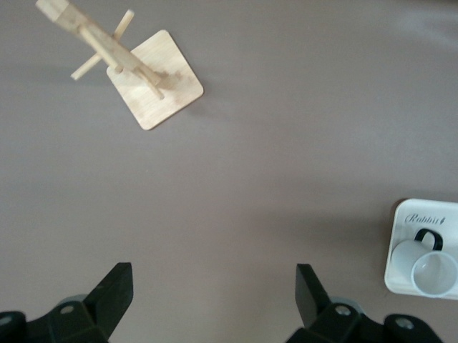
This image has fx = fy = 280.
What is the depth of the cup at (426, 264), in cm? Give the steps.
True size ≈ 8.6 cm
Edges: (409, 280), (442, 251)
Apparent size = √((442 - 409)² + (280 - 251)²) = 44 px
Distance = focal length × true size / apparent size = 280 × 8.6 / 44 = 54.7 cm
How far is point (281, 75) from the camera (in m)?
0.602
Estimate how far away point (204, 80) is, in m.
0.609
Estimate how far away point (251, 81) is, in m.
0.606
